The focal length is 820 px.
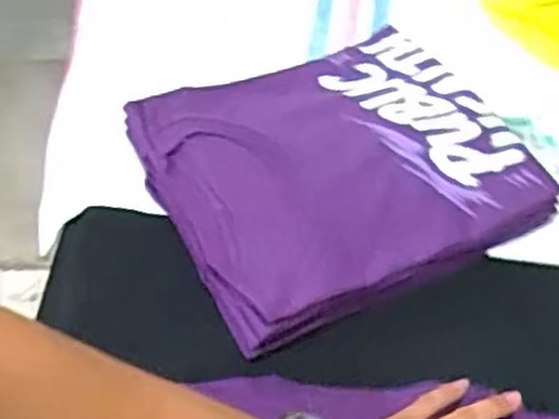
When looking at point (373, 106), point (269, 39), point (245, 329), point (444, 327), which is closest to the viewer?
point (245, 329)

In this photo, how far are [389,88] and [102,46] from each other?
0.61m

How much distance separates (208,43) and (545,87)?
0.50 meters

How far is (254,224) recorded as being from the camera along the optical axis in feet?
2.35

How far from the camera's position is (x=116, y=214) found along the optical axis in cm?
77.5

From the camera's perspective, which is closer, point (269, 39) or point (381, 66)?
point (381, 66)

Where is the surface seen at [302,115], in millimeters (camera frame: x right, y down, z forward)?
(23, -92, 804)

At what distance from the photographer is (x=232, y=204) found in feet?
2.38

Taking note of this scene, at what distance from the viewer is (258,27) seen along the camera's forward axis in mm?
1220

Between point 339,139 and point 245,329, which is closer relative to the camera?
point 245,329

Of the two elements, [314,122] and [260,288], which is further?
[314,122]

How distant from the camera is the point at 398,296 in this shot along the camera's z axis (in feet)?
2.34

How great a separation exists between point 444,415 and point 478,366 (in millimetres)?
164

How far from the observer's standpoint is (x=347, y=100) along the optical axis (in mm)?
825

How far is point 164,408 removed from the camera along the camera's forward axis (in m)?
0.48

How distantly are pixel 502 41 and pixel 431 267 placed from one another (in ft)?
1.21

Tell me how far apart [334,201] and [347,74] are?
169mm

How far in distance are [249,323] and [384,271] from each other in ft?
0.42

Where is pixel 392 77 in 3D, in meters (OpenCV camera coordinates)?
(0.118, -0.137, 0.843)

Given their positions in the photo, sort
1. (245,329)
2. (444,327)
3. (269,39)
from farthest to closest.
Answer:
1. (269,39)
2. (444,327)
3. (245,329)

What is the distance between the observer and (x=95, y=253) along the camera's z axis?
75.6 cm

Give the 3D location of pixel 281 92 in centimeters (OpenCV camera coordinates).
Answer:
(0.2, -11.9, 83.5)

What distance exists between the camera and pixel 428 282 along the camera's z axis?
28.41 inches
